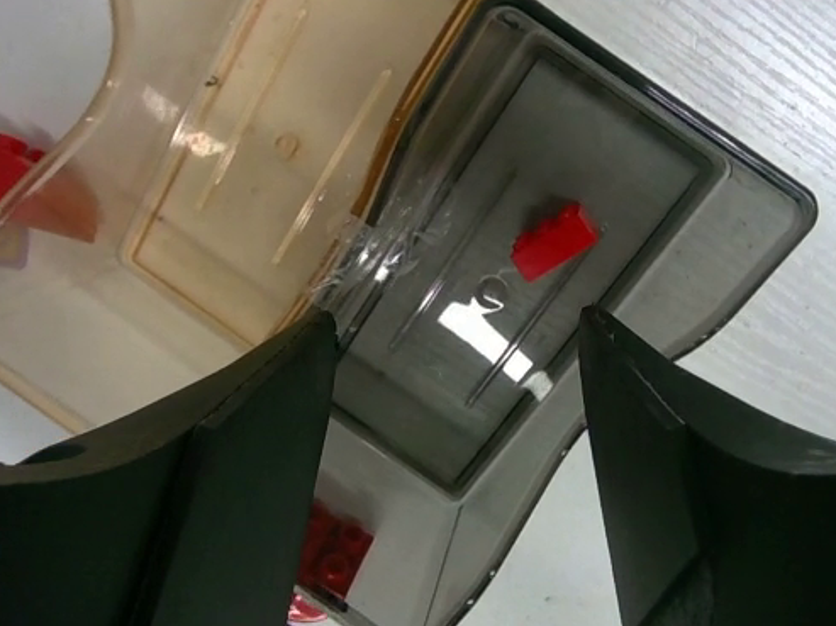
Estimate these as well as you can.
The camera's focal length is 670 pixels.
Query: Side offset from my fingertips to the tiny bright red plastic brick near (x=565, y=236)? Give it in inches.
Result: right 1
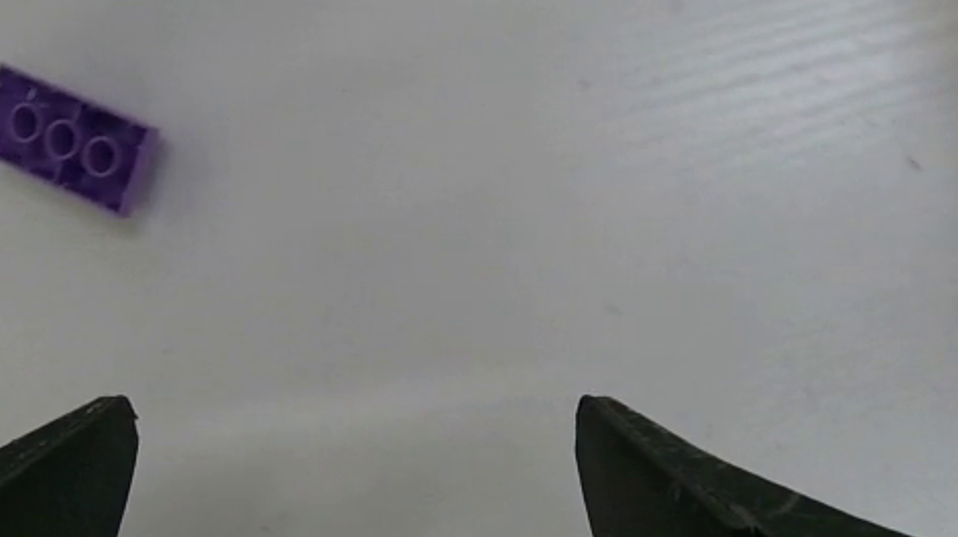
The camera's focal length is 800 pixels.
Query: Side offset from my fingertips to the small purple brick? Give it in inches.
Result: left 4
